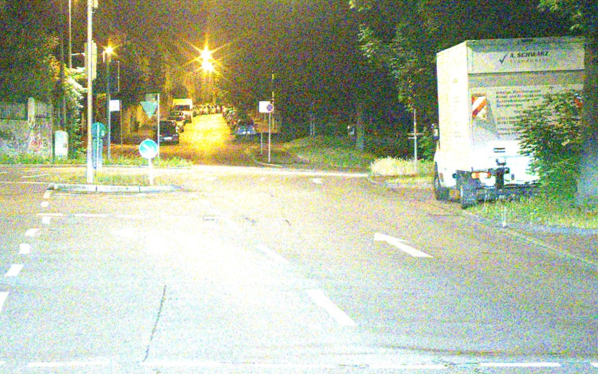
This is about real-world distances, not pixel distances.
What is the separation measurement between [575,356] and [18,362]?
3723 mm

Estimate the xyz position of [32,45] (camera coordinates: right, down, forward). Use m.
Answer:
(-11.24, -5.92, 75.52)

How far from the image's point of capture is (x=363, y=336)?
13137 millimetres

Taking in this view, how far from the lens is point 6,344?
41.0 ft

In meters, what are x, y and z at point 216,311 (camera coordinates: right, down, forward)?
(-0.69, 1.02, 14.95)

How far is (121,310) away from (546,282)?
5.22 m

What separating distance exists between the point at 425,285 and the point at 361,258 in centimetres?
344

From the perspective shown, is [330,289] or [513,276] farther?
[513,276]

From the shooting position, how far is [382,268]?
19.6m

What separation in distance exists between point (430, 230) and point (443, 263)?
687 cm

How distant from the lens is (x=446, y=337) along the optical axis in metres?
13.3

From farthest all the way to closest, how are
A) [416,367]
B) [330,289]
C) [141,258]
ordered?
[141,258] → [330,289] → [416,367]

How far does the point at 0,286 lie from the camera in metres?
16.8

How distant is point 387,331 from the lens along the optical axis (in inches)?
535

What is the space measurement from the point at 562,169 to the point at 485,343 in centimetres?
1682

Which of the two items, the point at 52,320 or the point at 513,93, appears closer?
the point at 52,320

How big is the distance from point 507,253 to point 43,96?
5191 cm

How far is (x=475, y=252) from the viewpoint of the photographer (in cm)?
2254

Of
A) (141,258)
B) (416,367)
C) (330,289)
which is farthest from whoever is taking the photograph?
(141,258)

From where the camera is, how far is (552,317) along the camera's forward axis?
14845 millimetres

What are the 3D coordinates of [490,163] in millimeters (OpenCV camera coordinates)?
(3344, -417, 31703)

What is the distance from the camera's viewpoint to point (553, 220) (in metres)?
26.5

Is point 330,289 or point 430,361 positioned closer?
point 430,361
